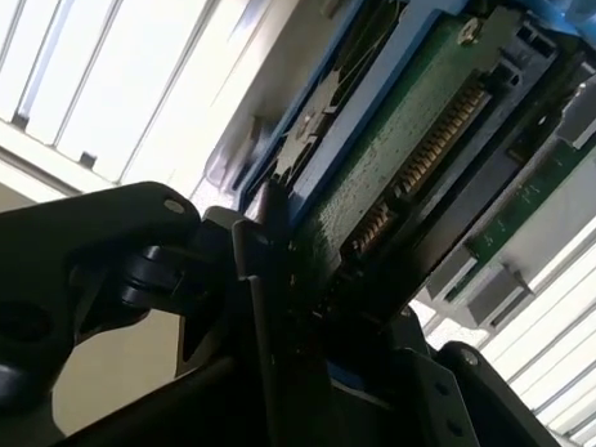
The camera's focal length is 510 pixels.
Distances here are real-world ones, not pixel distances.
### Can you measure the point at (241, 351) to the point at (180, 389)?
Approx. 1.3 centimeters

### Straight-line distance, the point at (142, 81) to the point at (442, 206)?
Approx. 21.6 centimeters

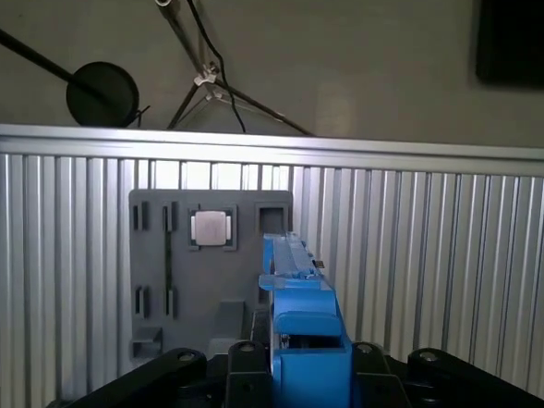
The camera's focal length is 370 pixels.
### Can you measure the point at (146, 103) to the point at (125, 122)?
Approx. 10.2 centimeters

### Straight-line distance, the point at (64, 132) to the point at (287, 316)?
Approx. 45.2 centimeters

